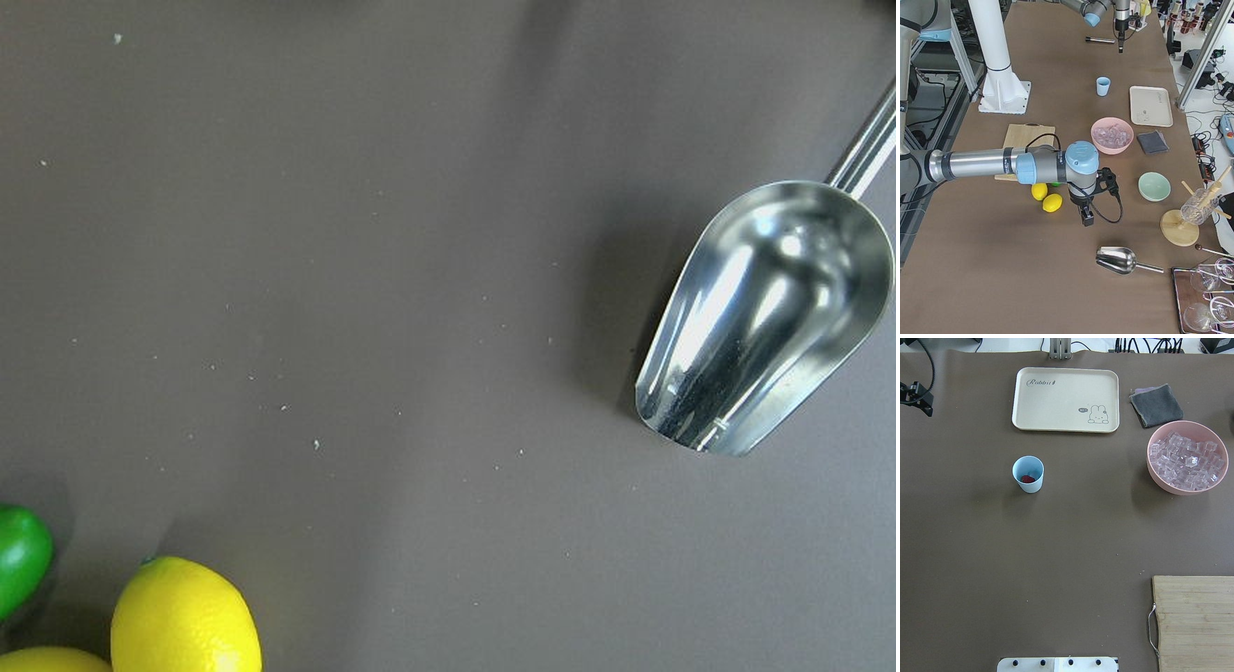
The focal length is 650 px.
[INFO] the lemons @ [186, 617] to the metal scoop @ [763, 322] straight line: 32.7 centimetres.
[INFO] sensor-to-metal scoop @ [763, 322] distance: 34.3 centimetres.
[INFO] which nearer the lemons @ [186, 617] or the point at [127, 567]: The lemons @ [186, 617].
